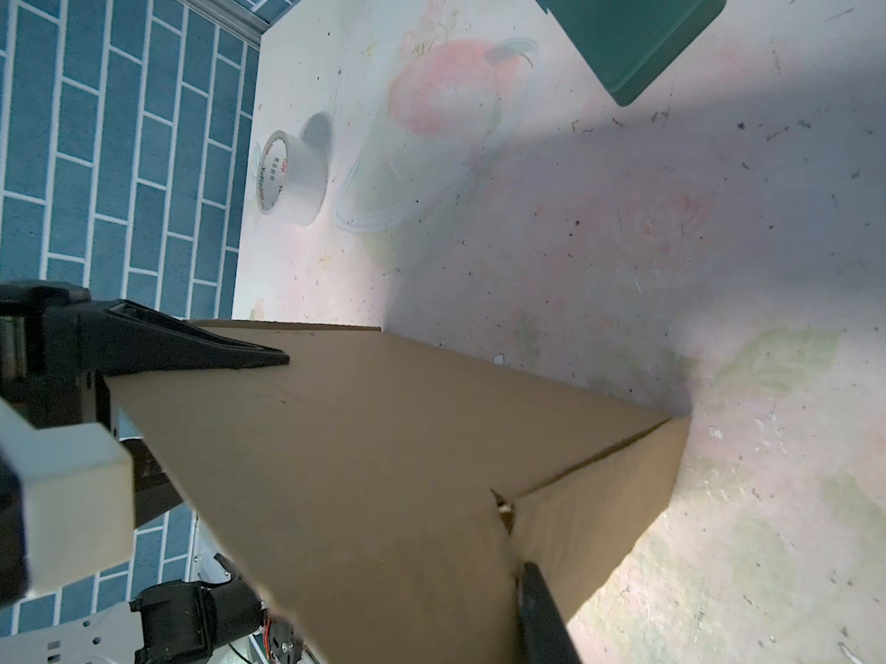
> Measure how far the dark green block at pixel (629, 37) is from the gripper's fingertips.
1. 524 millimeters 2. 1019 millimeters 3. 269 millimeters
3
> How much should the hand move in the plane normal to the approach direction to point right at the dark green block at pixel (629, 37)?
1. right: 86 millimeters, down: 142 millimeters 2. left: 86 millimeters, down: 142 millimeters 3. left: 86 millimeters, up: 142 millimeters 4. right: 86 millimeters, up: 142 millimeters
4
